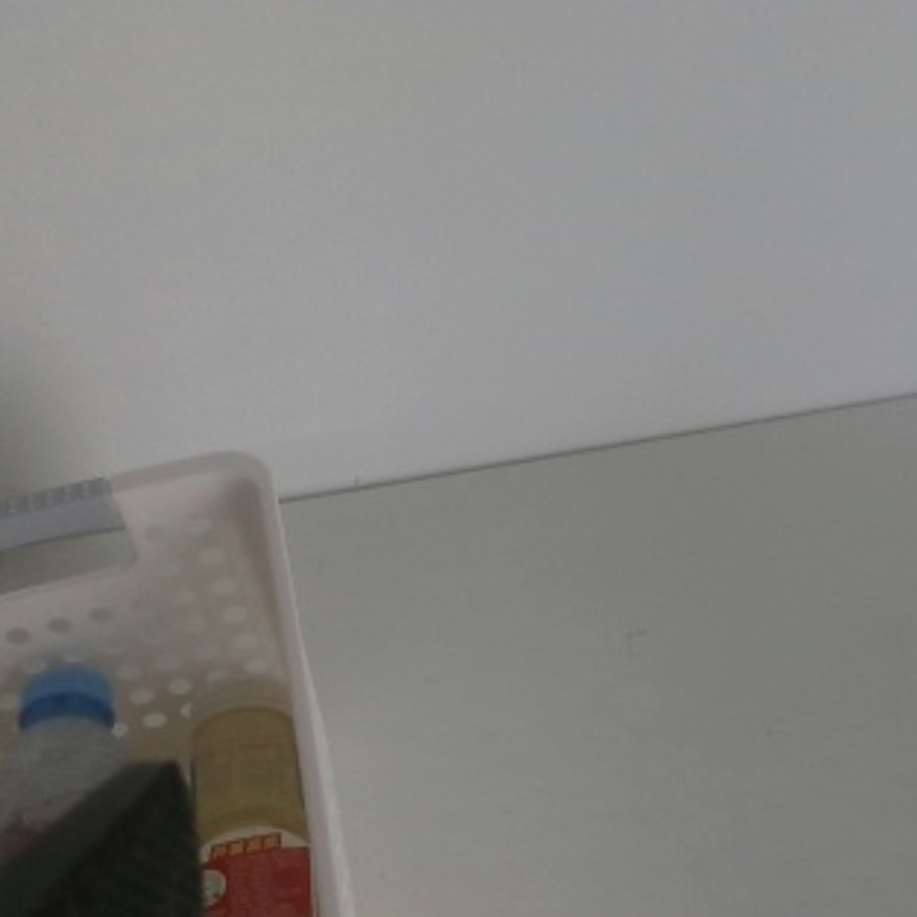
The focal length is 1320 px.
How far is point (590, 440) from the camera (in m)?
0.641
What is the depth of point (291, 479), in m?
0.631
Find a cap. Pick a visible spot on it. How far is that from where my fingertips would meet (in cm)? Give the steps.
Where the fingertips would meet: at (626, 822), depth ~ 11.9 cm
Cap: at (65, 692), depth ~ 48.2 cm
Forward = object depth - fingertip depth = 48.2 - 11.9 = 36.3 cm
Right of the fingertips ~ -19.2 cm
Down from the fingertips ~ 4.0 cm
Straight-line distance = sqrt(forward**2 + right**2 + down**2) = sqrt(36.3**2 + (-19.2)**2 + 4.0**2) = 41.3 cm
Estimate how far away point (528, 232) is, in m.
0.536
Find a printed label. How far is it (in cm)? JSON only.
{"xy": [256, 862], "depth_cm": 44.8}
